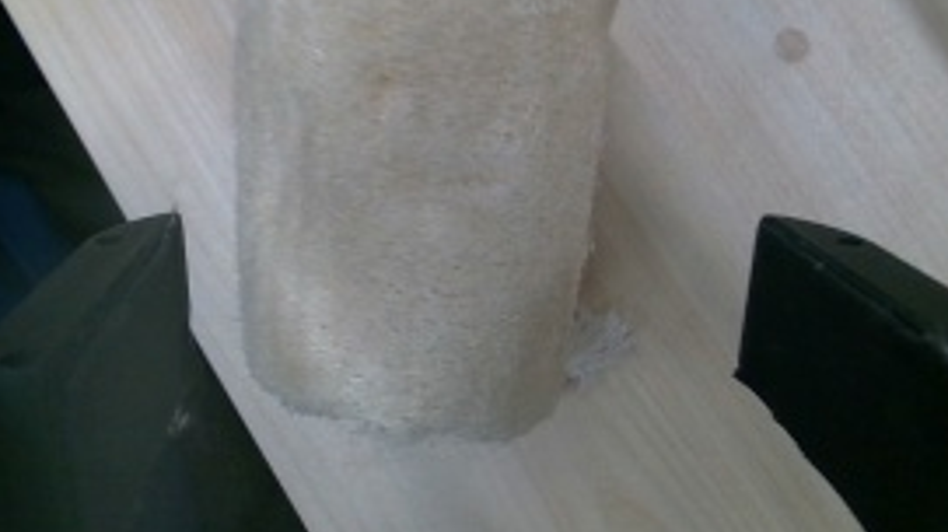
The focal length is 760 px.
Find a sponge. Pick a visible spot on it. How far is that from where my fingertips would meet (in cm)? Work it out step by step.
Where the fingertips would meet: pixel (457, 253), depth ≈ 11.2 cm
Sponge: pixel (421, 183), depth ≈ 11.2 cm
Forward = object depth − fingertip depth = 11.2 − 11.2 = 0.0 cm
Right of the fingertips ≈ -0.5 cm
Down from the fingertips ≈ -1.0 cm
Straight-line distance = √(forward² + right² + down²) = √(0.0² + (-0.5)² + (-1.0)²) = 1.1 cm
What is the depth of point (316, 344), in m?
0.119
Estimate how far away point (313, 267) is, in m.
0.117
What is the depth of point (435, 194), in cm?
11.2
